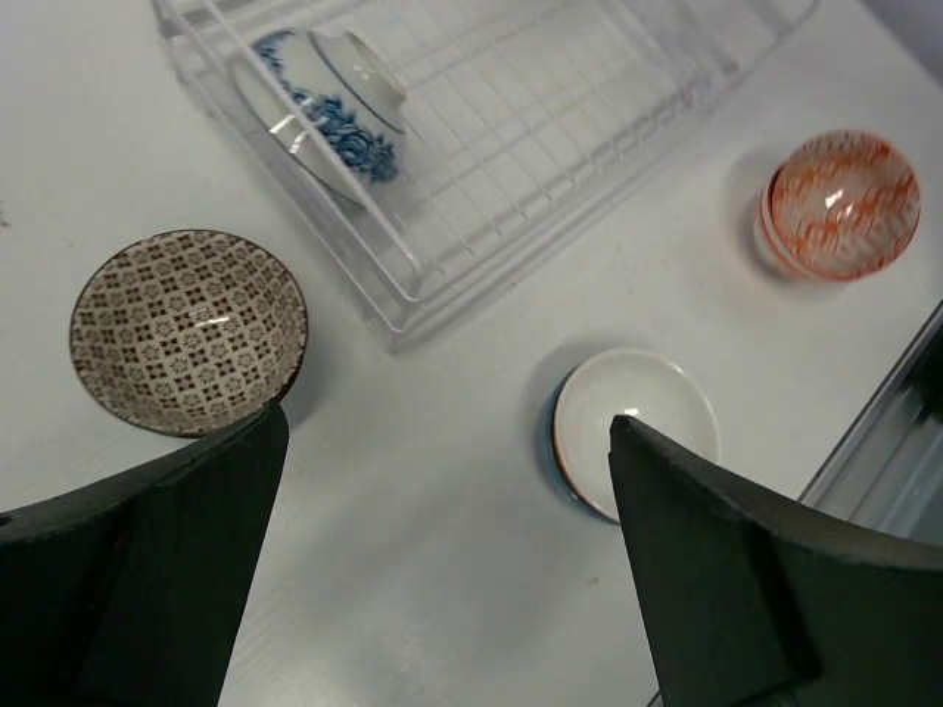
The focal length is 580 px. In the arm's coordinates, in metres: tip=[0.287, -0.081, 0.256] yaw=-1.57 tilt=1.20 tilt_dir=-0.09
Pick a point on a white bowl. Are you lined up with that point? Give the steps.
White bowl: at (624, 382)
Where the gripper would land if it went straight down: (375, 495)
Gap right in the image ≈ 0.165 m
Gap up in the image ≈ 0.080 m
Image right, in the arm's axes = (cos(yaw), sin(yaw)) = (cos(-1.57), sin(-1.57)) = (0.001, -1.000)
Image up, in the arm's axes = (-sin(yaw), cos(yaw)) = (1.000, 0.001)
Move = gap right × image right + gap up × image up = 0.165 × (0.001, -1.000) + 0.080 × (1.000, 0.001) = (0.080, -0.165) m
Target = tip + move = (0.287, -0.081) + (0.080, -0.165) = (0.367, -0.246) m
Length of the move = √(0.080² + (-0.165)²) = 0.183 m
Lined up (within 0.02 m)? 0.183 ≥ 0.02, so no
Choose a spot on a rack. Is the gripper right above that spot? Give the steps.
Rack: at (545, 103)
Where the gripper would land if it went straight down: (375, 495)
Gap right in the image ≈ 0.126 m
Gap up in the image ≈ 0.339 m
Image right, in the arm's axes = (cos(yaw), sin(yaw)) = (cos(-1.57), sin(-1.57)) = (0.001, -1.000)
Image up, in the arm's axes = (-sin(yaw), cos(yaw)) = (1.000, 0.001)
Move = gap right × image right + gap up × image up = 0.126 × (0.001, -1.000) + 0.339 × (1.000, 0.001) = (0.339, -0.126) m
Target = tip + move = (0.287, -0.081) + (0.339, -0.126) = (0.626, -0.207) m
Length of the move = √(0.339² + (-0.126)²) = 0.362 m
Lined up (within 0.02 m)? 0.362 ≥ 0.02, so no
